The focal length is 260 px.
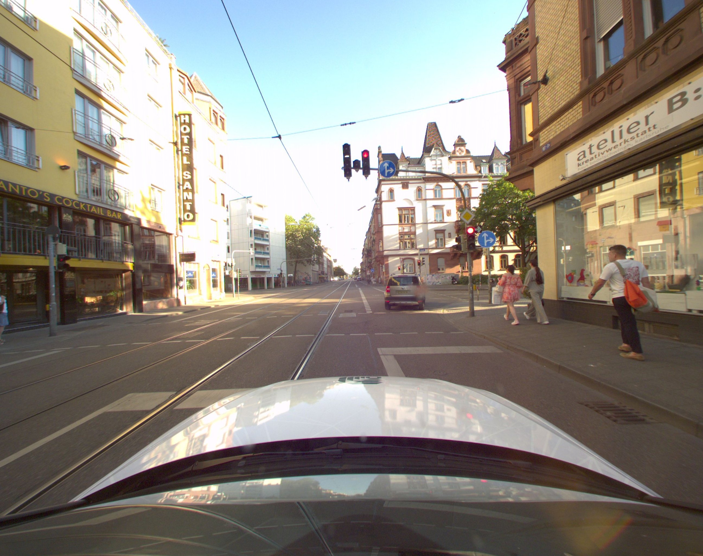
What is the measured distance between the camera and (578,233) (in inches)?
285

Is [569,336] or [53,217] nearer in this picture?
[569,336]

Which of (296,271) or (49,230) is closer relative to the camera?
(49,230)

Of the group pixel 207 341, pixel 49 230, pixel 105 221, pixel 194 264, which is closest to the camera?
pixel 207 341

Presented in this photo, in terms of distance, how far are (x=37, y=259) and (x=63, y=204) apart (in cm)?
267

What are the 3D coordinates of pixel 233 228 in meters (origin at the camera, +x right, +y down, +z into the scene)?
(-24.97, -9.51, 53.24)

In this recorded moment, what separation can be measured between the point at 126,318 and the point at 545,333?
658 inches

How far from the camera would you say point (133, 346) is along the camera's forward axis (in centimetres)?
684

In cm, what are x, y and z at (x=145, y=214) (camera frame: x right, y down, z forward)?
(-1242, -361, 1547)

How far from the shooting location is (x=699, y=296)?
14.2 ft

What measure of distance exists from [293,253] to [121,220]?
52955mm

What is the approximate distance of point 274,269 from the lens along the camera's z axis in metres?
58.9

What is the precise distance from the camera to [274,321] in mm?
9755

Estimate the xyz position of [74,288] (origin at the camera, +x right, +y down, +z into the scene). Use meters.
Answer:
(-12.10, 0.50, 11.28)

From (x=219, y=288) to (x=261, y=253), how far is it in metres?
30.3

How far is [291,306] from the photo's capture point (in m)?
15.3

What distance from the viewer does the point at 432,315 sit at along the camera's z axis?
10.2m

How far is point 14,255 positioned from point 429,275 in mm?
36410

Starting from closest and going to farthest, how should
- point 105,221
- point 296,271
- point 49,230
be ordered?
1. point 49,230
2. point 105,221
3. point 296,271

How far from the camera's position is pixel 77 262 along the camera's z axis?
36.3 feet

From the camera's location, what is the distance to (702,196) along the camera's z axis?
8.08 meters

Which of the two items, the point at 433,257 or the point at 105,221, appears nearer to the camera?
the point at 105,221

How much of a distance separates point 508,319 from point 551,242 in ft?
8.05
